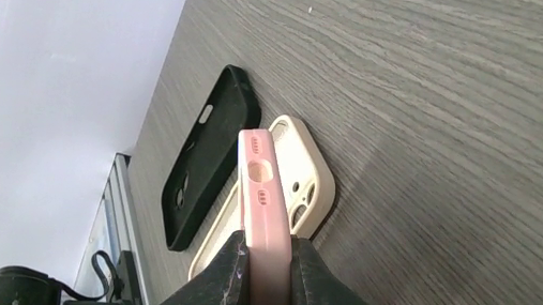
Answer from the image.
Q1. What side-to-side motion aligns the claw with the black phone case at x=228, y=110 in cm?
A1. left 3.7 centimeters

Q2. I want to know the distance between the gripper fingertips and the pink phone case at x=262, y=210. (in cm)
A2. 2.3 centimeters

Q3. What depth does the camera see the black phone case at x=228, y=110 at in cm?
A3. 35.5 centimeters

